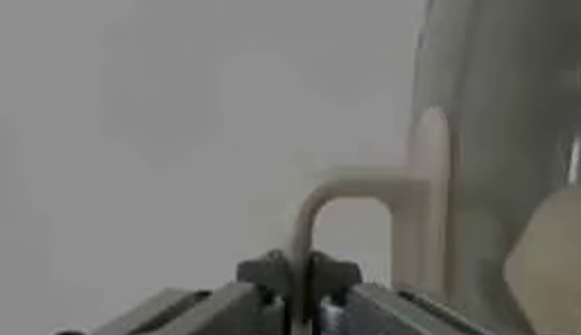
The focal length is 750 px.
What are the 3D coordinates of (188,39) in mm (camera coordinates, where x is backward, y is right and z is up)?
(-510, -71, 89)

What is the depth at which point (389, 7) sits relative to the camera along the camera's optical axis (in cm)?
52.8

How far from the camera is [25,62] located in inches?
19.61

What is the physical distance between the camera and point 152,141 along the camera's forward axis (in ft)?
1.67

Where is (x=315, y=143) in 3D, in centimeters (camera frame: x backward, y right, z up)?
(-52.4, 1.6, 1.8)

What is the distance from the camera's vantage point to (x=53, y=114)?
19.75 inches

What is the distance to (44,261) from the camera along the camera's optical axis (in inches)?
19.94

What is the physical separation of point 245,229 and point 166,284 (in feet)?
0.21

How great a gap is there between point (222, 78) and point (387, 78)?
0.12 meters

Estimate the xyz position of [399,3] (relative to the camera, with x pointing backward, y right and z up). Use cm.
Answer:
(-52.8, 7.7, 11.8)

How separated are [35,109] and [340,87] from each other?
21.2 centimetres

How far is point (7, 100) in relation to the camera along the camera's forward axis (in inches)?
19.61

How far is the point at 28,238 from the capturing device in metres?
0.50

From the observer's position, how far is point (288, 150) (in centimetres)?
52.2

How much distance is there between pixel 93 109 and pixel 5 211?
91 millimetres

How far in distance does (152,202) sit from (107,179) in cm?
3.5

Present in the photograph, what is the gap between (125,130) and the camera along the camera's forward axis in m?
0.51
